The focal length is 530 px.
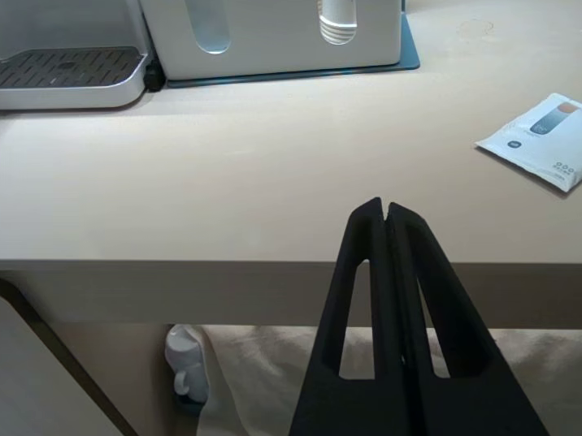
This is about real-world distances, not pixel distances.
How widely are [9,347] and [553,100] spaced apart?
2.010ft

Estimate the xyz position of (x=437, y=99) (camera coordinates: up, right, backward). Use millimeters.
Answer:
(127, 158, -564)

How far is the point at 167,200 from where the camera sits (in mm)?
495

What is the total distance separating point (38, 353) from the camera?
565 mm

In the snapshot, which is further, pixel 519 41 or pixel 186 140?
pixel 519 41

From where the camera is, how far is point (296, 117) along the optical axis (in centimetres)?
56.9

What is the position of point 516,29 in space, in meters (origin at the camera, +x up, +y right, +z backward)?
(0.240, 0.287, -0.661)

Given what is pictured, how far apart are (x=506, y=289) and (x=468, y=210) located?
0.239 ft

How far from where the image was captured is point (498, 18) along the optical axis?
68.9 centimetres

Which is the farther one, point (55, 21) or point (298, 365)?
point (298, 365)

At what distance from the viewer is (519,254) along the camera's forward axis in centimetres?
39.7

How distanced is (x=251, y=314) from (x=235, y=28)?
319 mm

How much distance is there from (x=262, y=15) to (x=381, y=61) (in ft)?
0.467

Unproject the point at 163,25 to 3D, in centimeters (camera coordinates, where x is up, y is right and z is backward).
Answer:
(20.9, -13.7, -60.3)

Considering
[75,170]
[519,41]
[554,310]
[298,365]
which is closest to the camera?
[554,310]

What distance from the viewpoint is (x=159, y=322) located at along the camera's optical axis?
50.8 cm

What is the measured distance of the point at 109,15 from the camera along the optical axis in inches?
25.60

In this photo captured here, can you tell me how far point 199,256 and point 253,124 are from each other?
0.622 feet

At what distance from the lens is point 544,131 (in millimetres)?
493

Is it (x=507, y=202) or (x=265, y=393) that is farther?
(x=265, y=393)

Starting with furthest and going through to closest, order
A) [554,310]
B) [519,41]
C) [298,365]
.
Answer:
1. [298,365]
2. [519,41]
3. [554,310]

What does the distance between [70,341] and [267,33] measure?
0.397m

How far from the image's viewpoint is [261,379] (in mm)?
776
